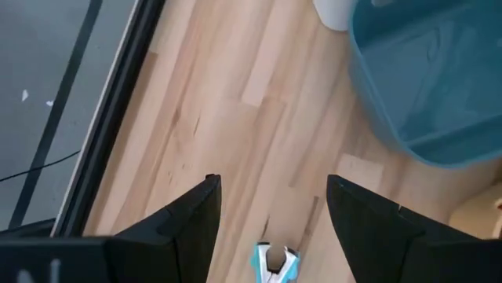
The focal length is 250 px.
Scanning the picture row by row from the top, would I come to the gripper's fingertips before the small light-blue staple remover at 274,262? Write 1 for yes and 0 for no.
1

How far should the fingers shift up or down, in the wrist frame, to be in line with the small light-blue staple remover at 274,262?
149 millimetres down

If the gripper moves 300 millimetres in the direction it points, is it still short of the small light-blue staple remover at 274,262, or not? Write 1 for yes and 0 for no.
0

